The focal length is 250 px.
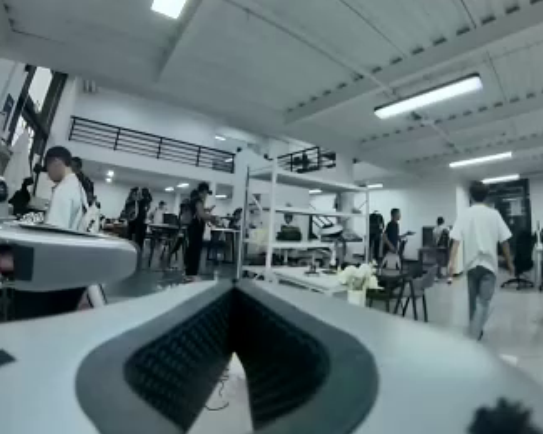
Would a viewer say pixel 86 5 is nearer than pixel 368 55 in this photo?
Yes

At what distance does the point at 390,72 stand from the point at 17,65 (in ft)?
14.98

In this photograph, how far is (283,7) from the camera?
1.53 metres

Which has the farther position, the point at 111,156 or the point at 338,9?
the point at 111,156

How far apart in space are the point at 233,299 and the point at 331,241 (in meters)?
3.48

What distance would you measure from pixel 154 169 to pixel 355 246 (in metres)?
3.98

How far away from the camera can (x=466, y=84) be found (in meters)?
1.83

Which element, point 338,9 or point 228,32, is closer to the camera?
point 338,9

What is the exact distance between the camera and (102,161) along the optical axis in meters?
4.66

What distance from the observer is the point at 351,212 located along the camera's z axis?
3.75 metres

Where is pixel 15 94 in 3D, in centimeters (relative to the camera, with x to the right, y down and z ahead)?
(-336.8, -141.5, 203.4)

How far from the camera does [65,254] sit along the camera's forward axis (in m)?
0.11

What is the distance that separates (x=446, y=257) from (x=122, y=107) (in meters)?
7.94

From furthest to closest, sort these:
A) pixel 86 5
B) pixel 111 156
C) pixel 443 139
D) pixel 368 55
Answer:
pixel 111 156, pixel 443 139, pixel 368 55, pixel 86 5

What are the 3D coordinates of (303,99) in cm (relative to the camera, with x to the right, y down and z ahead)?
(45.3, -154.4, 307.5)

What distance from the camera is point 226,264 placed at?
4.78 m

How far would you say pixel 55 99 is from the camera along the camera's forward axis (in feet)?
13.87

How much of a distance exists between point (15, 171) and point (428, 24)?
4.41 m

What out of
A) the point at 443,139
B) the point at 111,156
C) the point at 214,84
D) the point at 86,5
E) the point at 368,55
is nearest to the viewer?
the point at 86,5

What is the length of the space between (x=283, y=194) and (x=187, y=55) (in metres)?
2.72

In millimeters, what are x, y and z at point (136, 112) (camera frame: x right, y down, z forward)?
(-2916, -2151, 4556)

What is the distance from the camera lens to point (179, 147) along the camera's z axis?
15.267 ft

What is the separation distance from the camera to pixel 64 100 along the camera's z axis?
4.44 m
